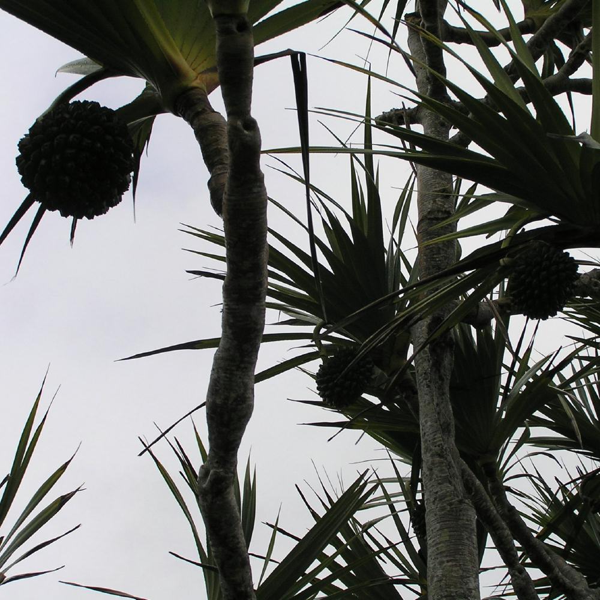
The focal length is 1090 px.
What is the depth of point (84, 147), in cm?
164.9
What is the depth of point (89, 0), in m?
1.55
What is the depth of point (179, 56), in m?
1.64
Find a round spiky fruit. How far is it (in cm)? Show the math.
Position in the image: (77, 159)
Opposite edges: (41, 203), (114, 112)
Apparent size = sqrt((114 - 41)^2 + (203 - 112)^2) = 117 px
Physical size ≈ 18.0 cm
Distance = focal length * physical size / apparent size = 1090 * 18.0 / 117 = 167.7 cm
